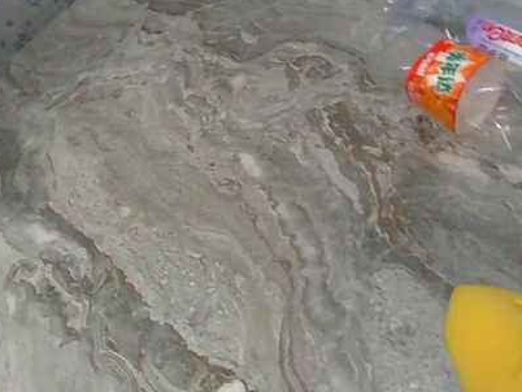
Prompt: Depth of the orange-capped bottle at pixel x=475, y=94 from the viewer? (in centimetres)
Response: about 33.1 cm

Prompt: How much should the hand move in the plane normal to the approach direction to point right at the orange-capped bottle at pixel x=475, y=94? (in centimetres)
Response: 18.7 cm to the right, then 5.2 cm down

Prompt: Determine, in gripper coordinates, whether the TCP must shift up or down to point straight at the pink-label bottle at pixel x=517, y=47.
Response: down

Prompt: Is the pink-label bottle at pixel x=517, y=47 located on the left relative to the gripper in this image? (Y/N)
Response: N

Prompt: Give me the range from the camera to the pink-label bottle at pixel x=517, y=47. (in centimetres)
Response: about 34.6 cm

